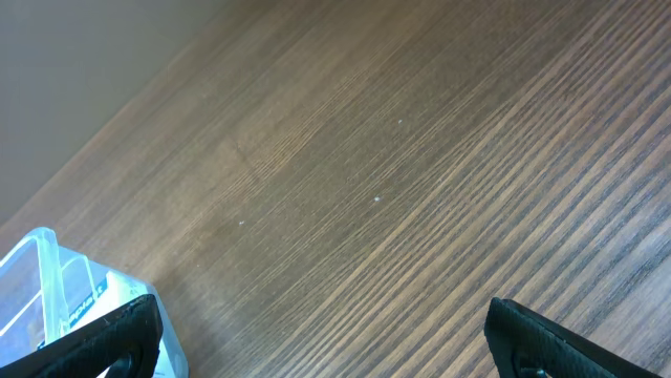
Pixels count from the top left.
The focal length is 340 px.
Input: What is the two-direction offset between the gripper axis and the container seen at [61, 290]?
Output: It's 15.5 centimetres to the left and 6.2 centimetres down.
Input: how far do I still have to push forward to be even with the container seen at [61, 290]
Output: 7.8 centimetres in the pointing direction.
